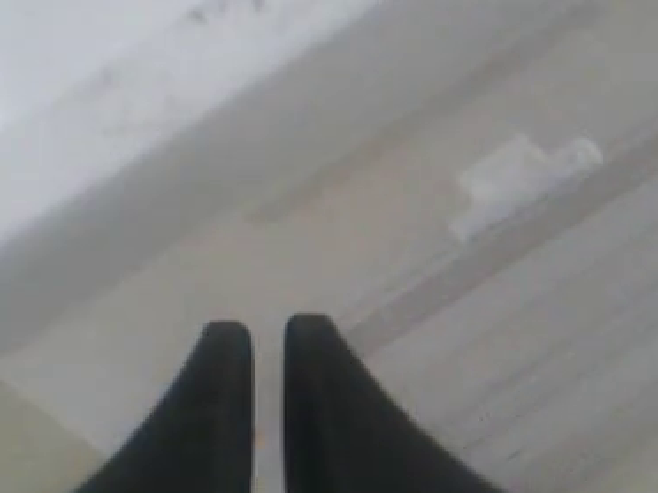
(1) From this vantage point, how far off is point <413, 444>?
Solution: Approximately 8 cm
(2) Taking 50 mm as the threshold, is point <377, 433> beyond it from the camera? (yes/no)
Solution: Yes
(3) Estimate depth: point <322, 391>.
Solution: Approximately 10 cm
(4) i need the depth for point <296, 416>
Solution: Approximately 9 cm
